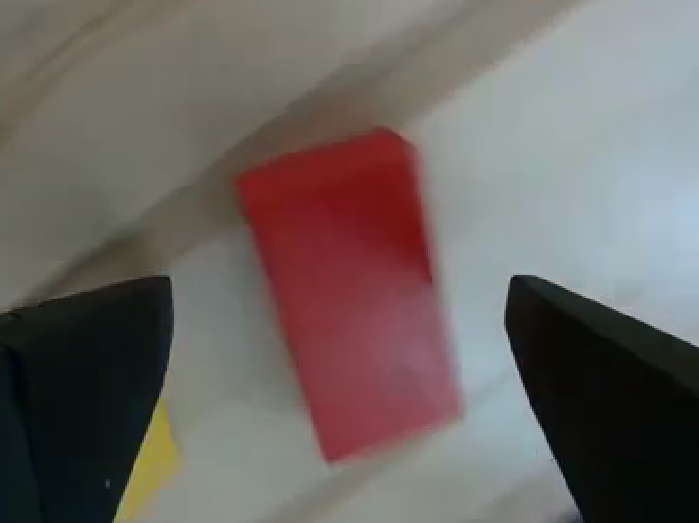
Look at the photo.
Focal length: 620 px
- gap fingertips the red block: 0.8 cm
